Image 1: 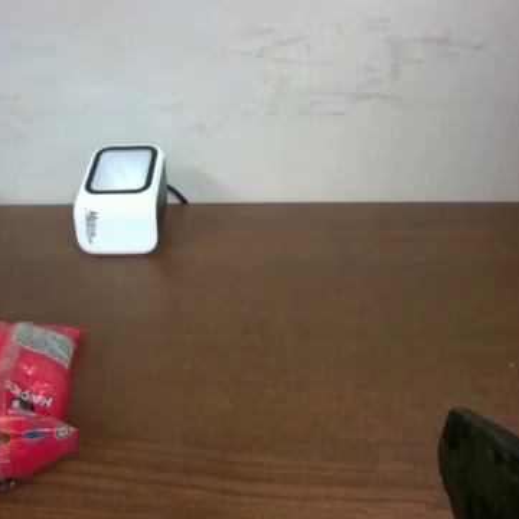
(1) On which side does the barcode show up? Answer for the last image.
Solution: Left
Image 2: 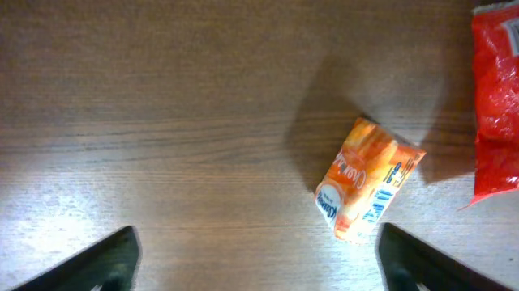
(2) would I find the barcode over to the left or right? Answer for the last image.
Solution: Right
